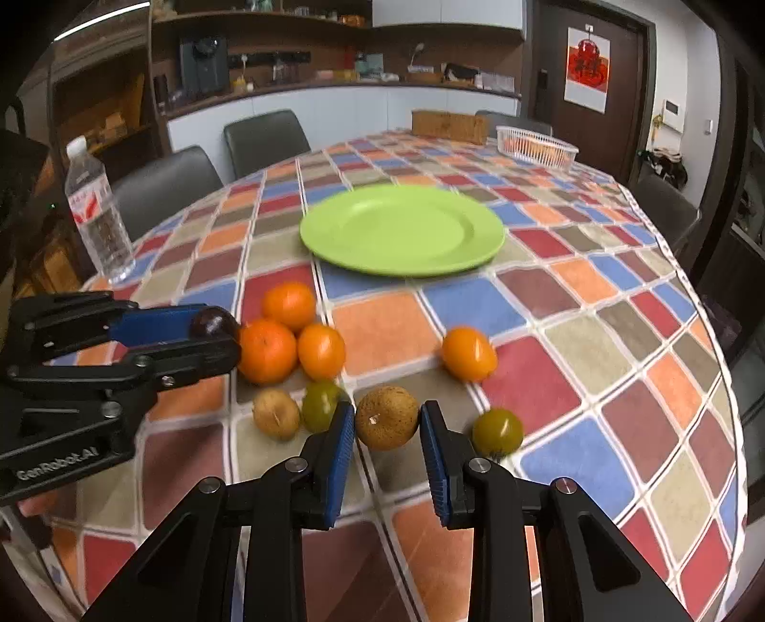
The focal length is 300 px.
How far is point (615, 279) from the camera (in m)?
0.265
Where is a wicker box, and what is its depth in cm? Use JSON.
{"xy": [448, 125], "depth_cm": 77.8}
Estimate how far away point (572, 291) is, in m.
0.245
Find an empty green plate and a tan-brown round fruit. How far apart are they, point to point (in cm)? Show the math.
Empty green plate: pixel (401, 229), depth ≈ 31.0 cm
Tan-brown round fruit: pixel (387, 417), depth ≈ 11.3 cm
Offset in the image plane ≈ 14.4 cm
Depth offset = 31.0 − 11.3 = 19.7 cm
Total distance = √(offset in the image plane² + depth offset²) = √(14.4² + 19.7²) = 24.4 cm
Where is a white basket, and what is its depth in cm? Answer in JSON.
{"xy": [535, 145], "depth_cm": 62.1}
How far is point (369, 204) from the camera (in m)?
0.352
